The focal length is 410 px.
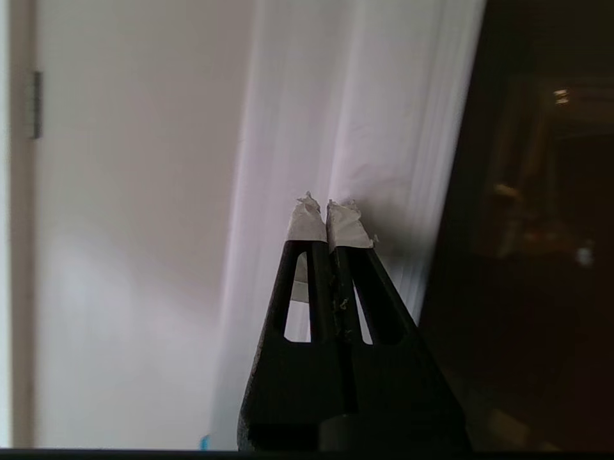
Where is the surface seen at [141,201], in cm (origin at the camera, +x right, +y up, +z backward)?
(-19.0, 3.3, -46.6)

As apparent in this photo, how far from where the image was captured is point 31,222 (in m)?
0.606

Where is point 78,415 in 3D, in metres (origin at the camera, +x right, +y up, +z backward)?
(-0.351, -0.286, -0.617)

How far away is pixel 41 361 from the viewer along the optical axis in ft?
2.157

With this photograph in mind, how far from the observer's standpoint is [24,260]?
0.629 meters

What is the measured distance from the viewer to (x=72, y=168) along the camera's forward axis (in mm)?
532

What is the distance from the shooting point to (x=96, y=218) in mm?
521

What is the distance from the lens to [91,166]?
510 millimetres

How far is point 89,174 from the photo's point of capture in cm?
51.4

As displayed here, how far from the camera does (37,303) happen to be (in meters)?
0.634

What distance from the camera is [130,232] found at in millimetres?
485

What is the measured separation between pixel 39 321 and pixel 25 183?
221 mm

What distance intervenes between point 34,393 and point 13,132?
440mm

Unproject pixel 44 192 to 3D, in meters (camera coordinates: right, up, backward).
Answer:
(-0.377, 0.054, -0.575)
